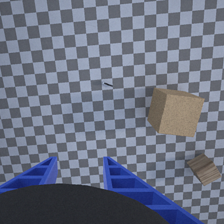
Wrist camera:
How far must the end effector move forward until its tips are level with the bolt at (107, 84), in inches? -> around 11.8 inches
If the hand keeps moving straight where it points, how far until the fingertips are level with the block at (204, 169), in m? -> around 0.256 metres
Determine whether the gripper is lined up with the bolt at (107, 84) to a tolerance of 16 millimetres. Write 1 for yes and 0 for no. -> 0
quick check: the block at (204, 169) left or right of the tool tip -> right
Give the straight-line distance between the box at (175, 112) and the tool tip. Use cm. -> around 27.8 centimetres
